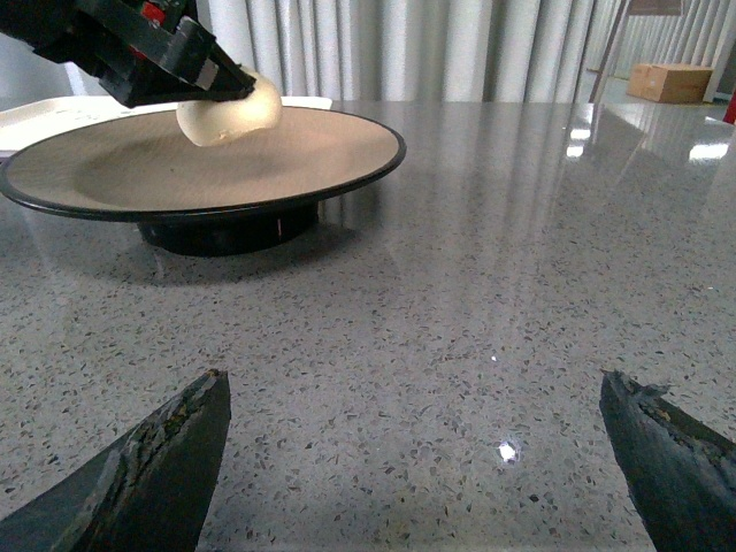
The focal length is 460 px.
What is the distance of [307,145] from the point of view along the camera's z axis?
1.103ft

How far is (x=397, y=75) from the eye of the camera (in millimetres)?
680

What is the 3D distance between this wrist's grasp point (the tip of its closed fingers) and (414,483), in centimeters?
5.0

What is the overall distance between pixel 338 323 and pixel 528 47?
2.050 ft

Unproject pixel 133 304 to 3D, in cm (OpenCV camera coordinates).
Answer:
(-11.0, 1.1, 21.4)

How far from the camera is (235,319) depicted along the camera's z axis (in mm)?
204

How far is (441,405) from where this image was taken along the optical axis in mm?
160

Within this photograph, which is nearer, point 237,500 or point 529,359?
point 237,500

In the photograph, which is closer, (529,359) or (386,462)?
(386,462)

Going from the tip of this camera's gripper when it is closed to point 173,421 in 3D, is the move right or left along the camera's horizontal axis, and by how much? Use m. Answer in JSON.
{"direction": "left", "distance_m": 0.042}

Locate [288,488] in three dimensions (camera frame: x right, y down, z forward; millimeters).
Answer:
(-23, 60, 132)

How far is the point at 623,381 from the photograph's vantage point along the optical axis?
3.68 inches

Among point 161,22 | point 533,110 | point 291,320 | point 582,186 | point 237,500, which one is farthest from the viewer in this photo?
point 533,110

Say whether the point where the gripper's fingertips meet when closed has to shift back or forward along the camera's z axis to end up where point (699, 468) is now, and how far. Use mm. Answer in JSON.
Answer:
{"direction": "back", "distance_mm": 27}

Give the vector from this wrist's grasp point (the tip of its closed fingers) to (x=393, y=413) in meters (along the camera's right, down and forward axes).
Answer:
(0.001, 0.023, 0.057)

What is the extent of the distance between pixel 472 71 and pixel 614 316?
1.851 feet

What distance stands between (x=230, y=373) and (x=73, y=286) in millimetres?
114

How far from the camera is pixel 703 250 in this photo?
270mm

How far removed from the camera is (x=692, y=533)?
0.246ft

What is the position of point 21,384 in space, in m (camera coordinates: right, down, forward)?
(-0.127, 0.038, 0.167)

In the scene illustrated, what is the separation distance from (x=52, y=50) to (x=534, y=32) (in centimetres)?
62.8

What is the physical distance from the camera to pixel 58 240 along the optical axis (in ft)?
0.889

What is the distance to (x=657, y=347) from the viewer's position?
0.624 feet

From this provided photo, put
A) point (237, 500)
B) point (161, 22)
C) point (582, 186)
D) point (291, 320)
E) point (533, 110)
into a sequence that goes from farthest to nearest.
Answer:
1. point (533, 110)
2. point (582, 186)
3. point (161, 22)
4. point (291, 320)
5. point (237, 500)

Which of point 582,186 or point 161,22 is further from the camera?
point 582,186

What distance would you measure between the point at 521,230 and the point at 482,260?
55 millimetres

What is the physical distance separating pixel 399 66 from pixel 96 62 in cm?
51.0
